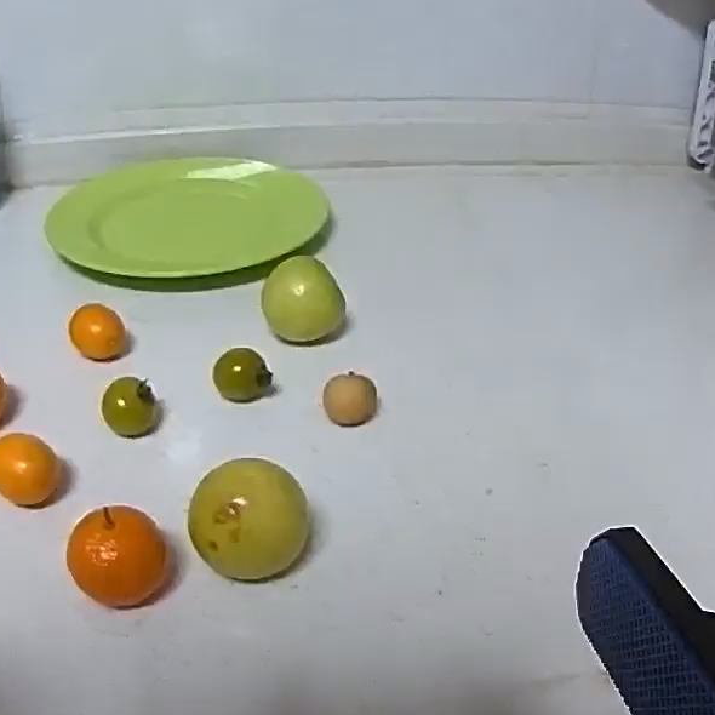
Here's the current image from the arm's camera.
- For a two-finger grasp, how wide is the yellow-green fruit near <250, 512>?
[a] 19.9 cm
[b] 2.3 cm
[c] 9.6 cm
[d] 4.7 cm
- d
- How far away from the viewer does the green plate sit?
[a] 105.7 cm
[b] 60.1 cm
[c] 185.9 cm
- b
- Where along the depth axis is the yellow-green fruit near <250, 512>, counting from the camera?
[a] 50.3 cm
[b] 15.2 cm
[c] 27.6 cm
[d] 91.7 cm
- c
